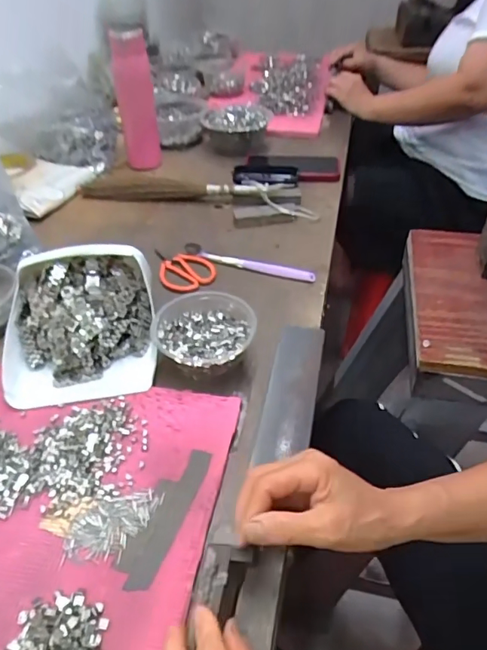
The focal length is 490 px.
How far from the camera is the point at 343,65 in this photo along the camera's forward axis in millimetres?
1307

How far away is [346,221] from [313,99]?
29.3cm

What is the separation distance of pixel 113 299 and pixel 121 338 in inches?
1.68

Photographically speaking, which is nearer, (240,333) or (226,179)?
(240,333)

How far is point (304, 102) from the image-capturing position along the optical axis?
3.700ft

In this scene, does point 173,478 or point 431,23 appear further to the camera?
point 431,23

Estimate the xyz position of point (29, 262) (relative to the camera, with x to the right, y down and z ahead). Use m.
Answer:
(-0.229, -0.067, 0.528)

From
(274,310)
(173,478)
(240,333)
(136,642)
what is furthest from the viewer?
(274,310)

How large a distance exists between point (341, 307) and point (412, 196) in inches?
19.36

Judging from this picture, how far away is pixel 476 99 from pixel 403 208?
0.936 feet

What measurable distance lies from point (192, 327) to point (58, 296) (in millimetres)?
147

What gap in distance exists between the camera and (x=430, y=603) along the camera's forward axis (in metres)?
0.512

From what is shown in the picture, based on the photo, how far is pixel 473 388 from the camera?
1.915ft

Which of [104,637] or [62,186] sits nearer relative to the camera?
[104,637]

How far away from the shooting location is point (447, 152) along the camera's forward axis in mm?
1063

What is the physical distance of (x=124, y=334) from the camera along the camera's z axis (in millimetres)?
522

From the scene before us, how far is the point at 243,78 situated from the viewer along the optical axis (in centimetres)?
119.6

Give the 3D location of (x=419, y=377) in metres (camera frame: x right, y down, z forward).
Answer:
(0.208, 0.062, 0.585)

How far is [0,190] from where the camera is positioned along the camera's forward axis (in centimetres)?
67.7

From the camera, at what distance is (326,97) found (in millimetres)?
1125

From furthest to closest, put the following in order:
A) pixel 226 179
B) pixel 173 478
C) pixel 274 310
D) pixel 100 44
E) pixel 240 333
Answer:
pixel 100 44
pixel 226 179
pixel 274 310
pixel 240 333
pixel 173 478

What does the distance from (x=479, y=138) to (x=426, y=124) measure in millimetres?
110

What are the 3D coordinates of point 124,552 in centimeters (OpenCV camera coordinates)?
(-8.9, 17.0, 37.1)
